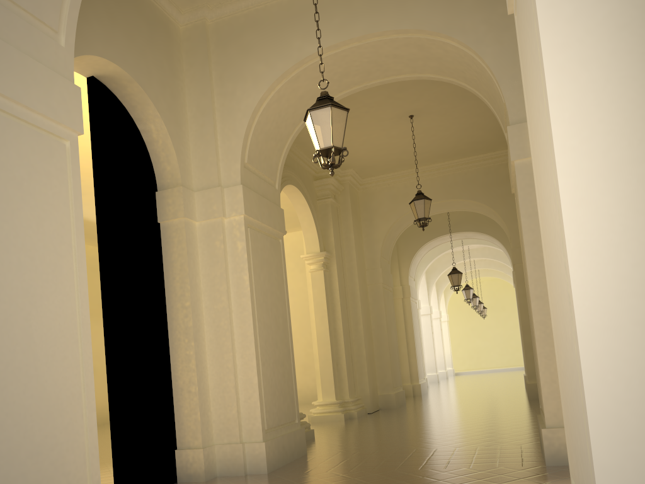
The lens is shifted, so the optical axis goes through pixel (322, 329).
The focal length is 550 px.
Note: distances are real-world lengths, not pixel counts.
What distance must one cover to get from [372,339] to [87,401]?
38.3ft

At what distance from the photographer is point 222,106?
7884 millimetres

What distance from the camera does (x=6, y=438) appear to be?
381 cm

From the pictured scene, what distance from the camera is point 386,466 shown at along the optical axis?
7.14 m

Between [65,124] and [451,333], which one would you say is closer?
[65,124]

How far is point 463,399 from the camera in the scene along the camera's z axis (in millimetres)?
16513

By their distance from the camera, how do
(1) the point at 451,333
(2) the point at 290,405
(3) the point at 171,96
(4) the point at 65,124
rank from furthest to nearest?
1. (1) the point at 451,333
2. (2) the point at 290,405
3. (3) the point at 171,96
4. (4) the point at 65,124

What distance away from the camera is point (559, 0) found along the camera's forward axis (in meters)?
2.22

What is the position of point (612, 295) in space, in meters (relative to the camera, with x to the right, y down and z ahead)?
(1.12, -0.13, 2.12)

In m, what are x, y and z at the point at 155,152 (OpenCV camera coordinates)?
(-2.31, -2.44, 7.61)

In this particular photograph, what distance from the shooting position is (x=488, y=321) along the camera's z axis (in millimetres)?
40334

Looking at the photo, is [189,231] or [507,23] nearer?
[507,23]

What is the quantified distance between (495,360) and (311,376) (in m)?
23.0

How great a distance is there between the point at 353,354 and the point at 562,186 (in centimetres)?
1268

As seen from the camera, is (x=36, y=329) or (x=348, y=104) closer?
(x=36, y=329)

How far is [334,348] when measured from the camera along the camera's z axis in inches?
562

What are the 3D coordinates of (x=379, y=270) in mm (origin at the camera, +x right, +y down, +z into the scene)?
(1627, -1693, 15740)

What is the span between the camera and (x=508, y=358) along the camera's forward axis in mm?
39778

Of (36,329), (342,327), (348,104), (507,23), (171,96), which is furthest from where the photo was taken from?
(342,327)

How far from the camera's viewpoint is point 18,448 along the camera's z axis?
389cm

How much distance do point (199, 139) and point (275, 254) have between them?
6.53ft

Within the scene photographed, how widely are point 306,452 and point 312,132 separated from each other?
508cm

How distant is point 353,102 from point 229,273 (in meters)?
5.41
